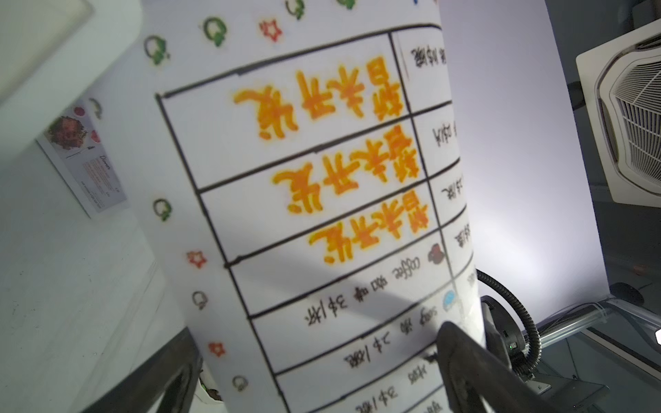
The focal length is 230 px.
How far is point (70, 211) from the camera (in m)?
0.310
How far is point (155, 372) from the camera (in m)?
0.069
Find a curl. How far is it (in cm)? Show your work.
Position in the image: (303, 178)
Edge pixels: (291, 170), (305, 212)
Size in pixels = √((305 − 291)² + (212 − 170)²) = 44 px
Actual size ≈ 1.4 cm
Distance from the camera = focal length × actual size / size in pixels = 230 × 1.4 / 44 = 7.3 cm
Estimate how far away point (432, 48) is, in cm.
8.2
